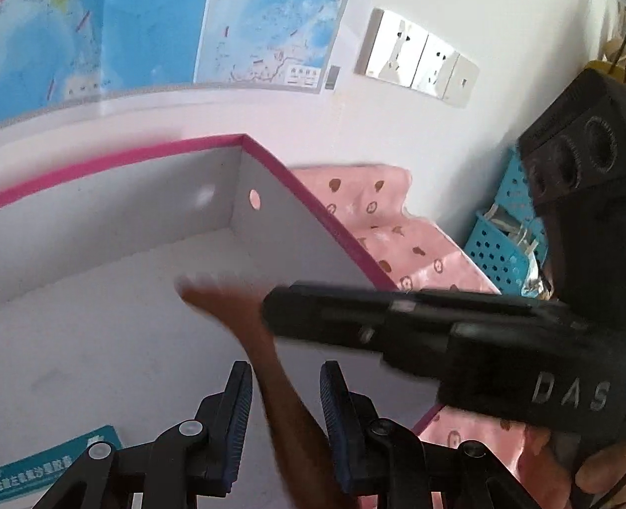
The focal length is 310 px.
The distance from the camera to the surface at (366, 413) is 8.2 centimetres.
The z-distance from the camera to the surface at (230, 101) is 24.4 centimetres.
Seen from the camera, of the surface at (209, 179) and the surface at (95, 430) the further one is the surface at (209, 179).
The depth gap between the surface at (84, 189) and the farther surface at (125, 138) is 3.3 centimetres.
